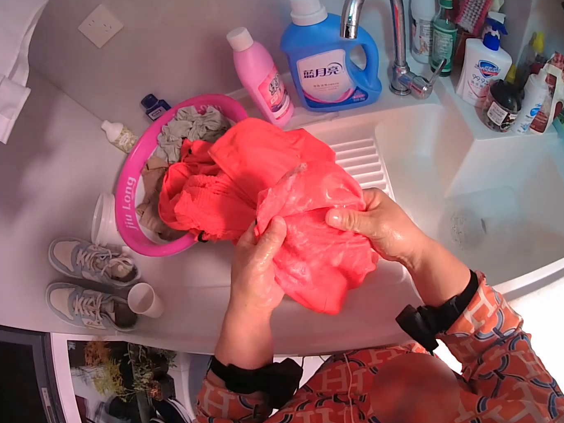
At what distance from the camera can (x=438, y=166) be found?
515mm

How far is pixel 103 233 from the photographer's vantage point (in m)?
0.45

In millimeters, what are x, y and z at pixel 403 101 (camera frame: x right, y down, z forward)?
(280, -258, 498)

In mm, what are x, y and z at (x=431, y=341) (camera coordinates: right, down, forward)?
(191, 165, 250)

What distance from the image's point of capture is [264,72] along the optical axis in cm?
41.5

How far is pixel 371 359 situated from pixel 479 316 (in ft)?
0.52

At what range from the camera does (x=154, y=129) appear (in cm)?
54.1

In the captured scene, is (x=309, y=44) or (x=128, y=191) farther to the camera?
(x=128, y=191)

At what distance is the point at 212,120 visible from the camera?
0.50 m

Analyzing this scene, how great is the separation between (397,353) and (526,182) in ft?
1.79

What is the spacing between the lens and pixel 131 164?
0.53 m

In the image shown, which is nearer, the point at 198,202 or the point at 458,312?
the point at 458,312

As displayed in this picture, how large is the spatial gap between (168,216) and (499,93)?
24.57 inches

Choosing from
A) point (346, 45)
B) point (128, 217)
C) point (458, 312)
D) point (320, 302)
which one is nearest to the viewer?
point (458, 312)

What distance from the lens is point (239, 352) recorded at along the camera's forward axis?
0.841 feet

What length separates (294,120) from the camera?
530 mm

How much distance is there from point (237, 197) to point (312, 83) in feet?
0.91

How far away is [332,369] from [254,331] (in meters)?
0.14

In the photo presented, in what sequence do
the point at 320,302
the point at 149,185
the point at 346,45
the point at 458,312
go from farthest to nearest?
the point at 149,185 > the point at 346,45 > the point at 320,302 > the point at 458,312

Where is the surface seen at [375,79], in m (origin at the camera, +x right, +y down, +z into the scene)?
(0.188, -0.270, 0.439)

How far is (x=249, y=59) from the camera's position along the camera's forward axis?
387 mm

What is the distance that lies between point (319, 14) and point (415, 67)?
29.9cm

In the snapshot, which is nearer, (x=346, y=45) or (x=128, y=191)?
(x=346, y=45)
